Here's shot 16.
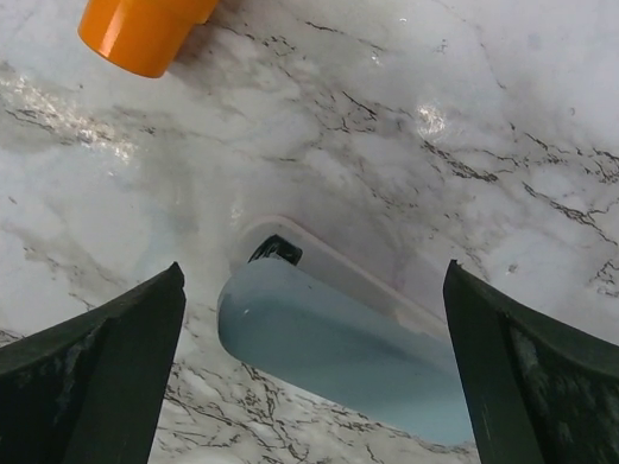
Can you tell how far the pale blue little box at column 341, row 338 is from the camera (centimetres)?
13.4
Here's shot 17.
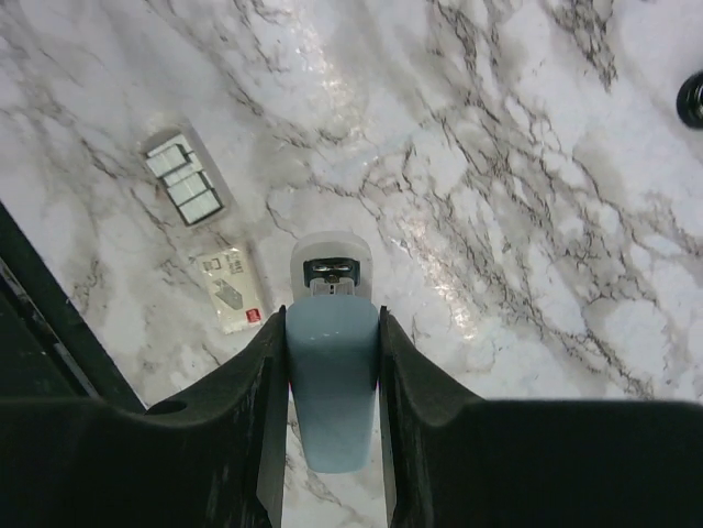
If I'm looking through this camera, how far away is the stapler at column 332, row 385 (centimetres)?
13.4
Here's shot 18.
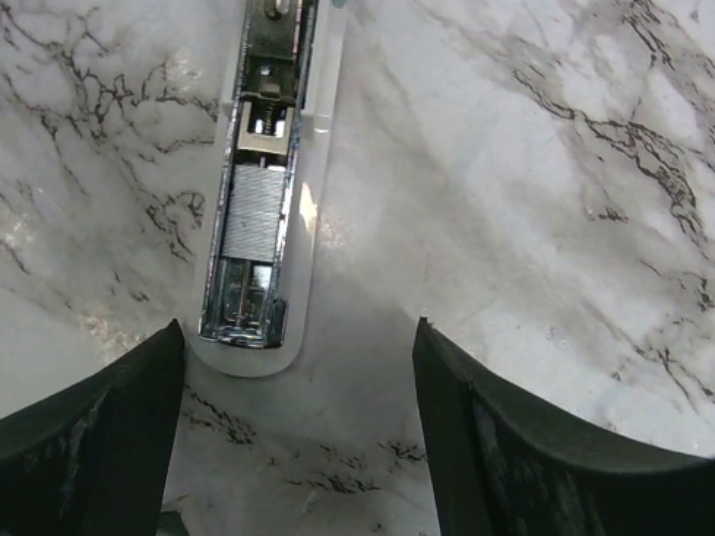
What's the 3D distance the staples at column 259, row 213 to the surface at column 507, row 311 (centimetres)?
7.3
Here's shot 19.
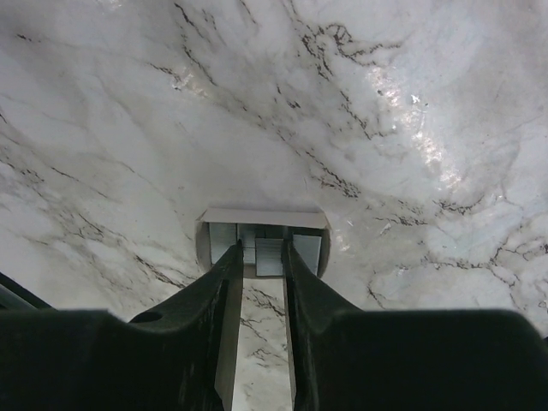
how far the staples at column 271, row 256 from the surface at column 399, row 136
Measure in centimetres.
7.7
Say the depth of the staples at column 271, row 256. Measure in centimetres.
15.8
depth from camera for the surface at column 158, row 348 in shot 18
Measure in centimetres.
12.8
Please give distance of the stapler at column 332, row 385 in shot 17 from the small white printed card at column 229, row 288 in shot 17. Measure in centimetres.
15.8
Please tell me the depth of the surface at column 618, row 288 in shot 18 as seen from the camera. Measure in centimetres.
16.2
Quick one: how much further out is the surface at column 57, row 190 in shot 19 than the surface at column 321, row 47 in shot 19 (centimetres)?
3.1
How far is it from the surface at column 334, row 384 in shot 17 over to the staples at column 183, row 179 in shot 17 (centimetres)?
18.5
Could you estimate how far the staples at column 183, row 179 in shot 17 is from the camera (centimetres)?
26.3
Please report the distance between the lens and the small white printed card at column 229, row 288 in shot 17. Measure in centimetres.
27.2
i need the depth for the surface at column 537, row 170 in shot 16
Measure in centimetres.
16.2
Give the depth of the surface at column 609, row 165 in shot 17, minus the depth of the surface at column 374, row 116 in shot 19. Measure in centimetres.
15.1
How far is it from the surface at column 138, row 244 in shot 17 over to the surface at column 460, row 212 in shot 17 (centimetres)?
21.2
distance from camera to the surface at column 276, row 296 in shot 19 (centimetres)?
17.9
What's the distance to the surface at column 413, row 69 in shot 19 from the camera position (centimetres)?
12.4
